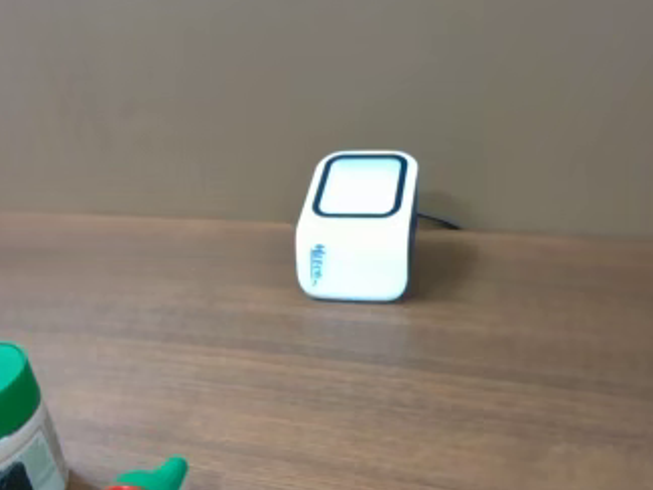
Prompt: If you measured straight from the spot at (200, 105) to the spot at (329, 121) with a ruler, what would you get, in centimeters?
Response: 13.6 cm

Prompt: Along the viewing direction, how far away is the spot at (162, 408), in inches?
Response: 16.5 in

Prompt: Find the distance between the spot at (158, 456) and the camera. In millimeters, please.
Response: 377 mm

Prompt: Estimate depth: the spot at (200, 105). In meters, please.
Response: 0.667 m

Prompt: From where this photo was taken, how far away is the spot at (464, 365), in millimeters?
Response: 432 mm

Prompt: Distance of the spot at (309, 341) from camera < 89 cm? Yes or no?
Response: yes

